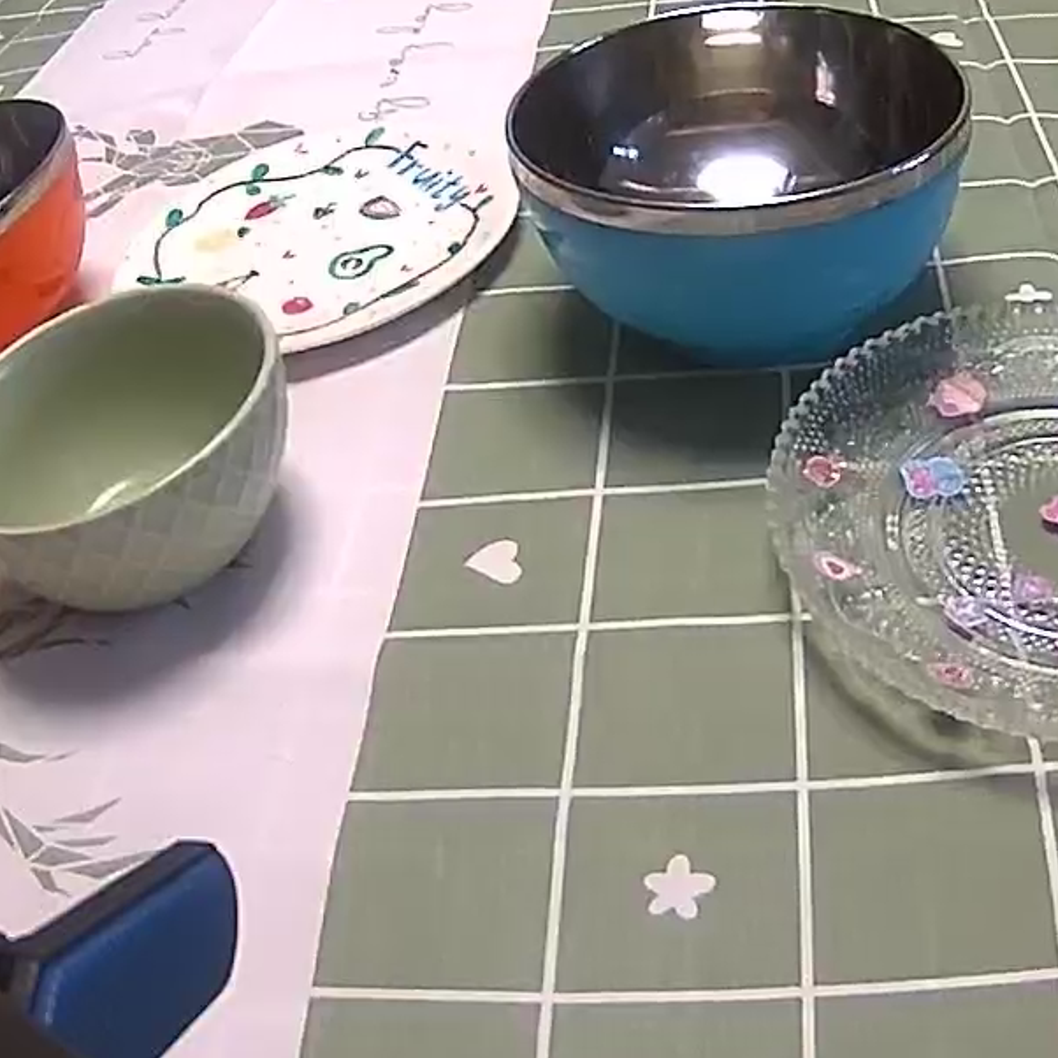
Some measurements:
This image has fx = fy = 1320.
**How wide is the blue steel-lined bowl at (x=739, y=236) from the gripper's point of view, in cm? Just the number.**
11.2

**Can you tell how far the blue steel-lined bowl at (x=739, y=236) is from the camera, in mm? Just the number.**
308

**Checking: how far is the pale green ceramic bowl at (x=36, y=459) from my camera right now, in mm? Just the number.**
336

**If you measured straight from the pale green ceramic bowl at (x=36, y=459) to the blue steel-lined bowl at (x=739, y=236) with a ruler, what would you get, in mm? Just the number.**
200

